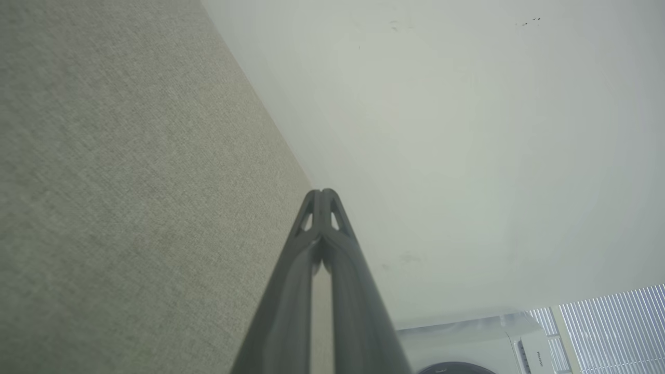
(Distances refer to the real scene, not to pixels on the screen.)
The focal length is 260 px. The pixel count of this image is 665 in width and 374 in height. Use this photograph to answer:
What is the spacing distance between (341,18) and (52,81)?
19.06 inches

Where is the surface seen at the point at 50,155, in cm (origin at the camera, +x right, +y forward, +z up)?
(-14.5, 12.3, 1.0)

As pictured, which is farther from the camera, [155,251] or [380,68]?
[380,68]

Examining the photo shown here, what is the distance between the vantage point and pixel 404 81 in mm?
563

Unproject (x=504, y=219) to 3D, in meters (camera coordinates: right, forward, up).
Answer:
(0.525, 0.769, -0.137)

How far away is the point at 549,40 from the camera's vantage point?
50.2cm

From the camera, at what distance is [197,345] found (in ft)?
0.544

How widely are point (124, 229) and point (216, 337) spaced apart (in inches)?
3.95

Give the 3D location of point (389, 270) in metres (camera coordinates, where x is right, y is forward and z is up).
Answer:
(0.207, 0.932, -0.349)

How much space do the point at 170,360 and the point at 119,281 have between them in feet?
0.194

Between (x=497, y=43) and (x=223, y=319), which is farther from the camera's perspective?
(x=497, y=43)

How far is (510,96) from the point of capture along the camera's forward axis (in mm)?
569

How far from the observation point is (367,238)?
83.9 centimetres

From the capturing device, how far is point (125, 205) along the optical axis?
15.0 cm

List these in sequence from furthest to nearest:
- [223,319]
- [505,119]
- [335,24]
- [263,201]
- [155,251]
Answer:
[505,119] > [335,24] > [263,201] > [223,319] > [155,251]

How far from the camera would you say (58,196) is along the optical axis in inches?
4.78

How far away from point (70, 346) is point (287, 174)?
0.921 feet

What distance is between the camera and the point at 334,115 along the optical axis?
61.3 centimetres

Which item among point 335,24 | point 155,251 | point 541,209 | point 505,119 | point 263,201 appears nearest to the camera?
point 155,251

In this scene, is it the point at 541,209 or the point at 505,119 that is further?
the point at 541,209

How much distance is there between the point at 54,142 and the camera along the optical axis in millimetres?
126

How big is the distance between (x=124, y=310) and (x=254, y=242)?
0.122 m

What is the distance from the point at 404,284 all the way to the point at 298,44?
899 millimetres
